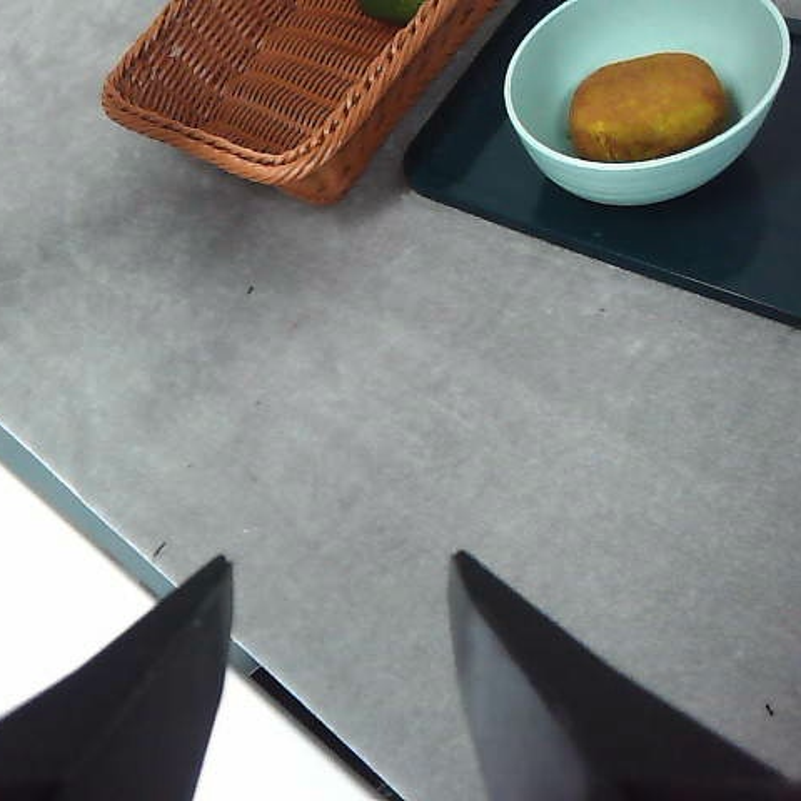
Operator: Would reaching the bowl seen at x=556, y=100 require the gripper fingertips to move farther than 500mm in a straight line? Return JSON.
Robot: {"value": false}
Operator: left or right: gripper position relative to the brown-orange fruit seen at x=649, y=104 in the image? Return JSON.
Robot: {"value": "left"}
